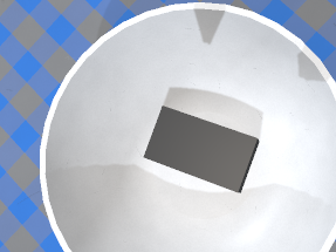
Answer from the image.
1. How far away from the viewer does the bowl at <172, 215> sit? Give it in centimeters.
26.4 centimeters
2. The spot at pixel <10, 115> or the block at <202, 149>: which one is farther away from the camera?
the spot at pixel <10, 115>
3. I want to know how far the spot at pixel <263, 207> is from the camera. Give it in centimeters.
25.2 centimeters
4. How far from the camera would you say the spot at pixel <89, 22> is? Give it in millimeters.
297 millimeters
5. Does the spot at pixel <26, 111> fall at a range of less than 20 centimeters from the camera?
no
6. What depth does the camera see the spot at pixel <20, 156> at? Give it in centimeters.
29.6 centimeters
